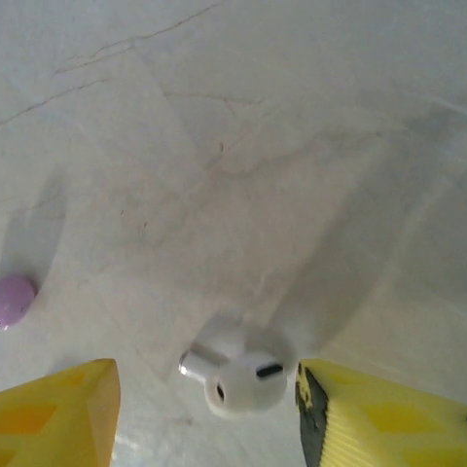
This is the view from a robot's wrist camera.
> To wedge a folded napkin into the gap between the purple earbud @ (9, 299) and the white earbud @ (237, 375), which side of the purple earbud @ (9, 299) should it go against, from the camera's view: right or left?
right
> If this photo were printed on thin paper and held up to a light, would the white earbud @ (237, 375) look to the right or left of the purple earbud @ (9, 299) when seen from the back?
left
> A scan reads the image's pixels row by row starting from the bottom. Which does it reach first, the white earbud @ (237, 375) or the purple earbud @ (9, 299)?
the white earbud
